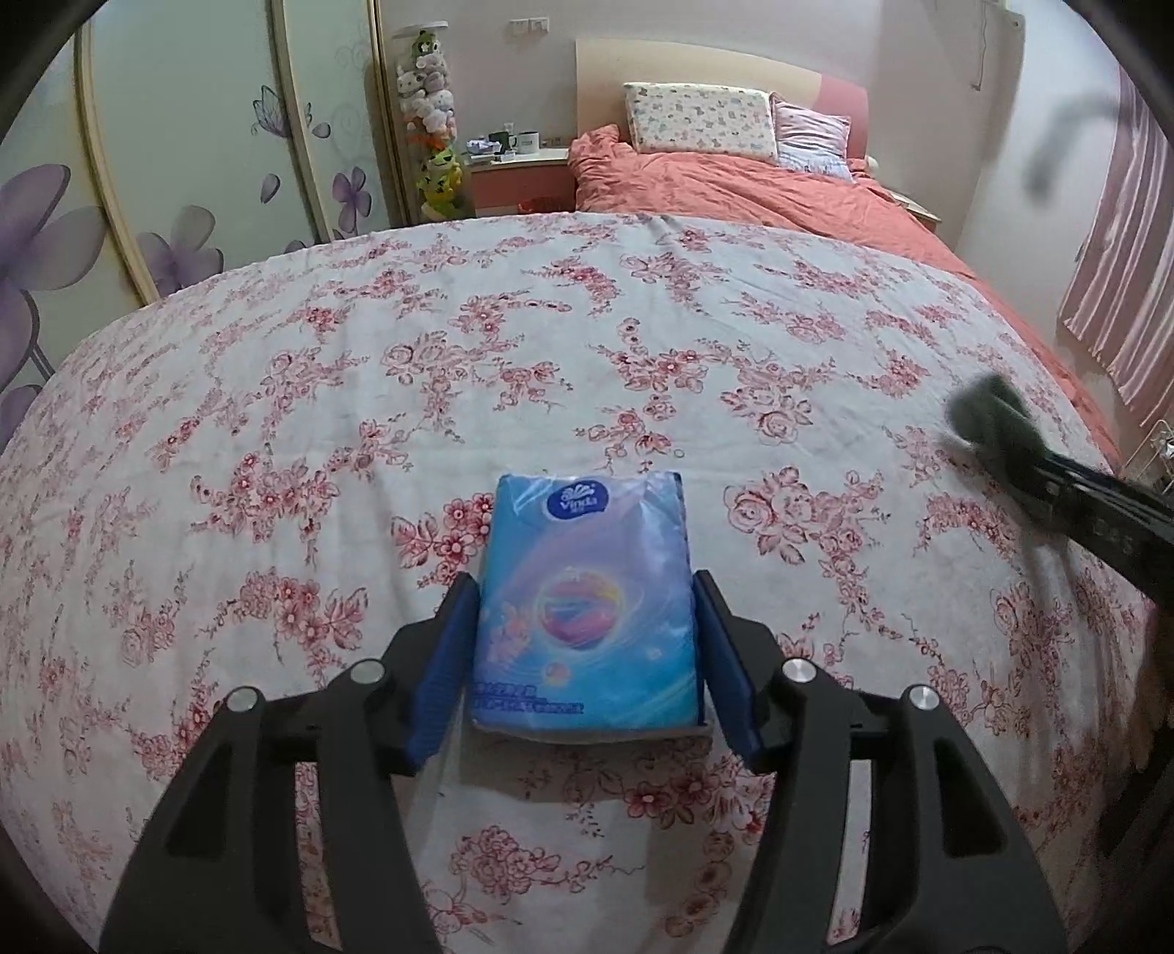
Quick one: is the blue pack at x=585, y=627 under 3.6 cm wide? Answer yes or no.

No

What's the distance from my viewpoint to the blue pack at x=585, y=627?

About 9.8 cm

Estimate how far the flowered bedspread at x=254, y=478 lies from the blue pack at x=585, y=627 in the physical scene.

About 15.3 cm

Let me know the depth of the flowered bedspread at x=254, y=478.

About 15.3 cm

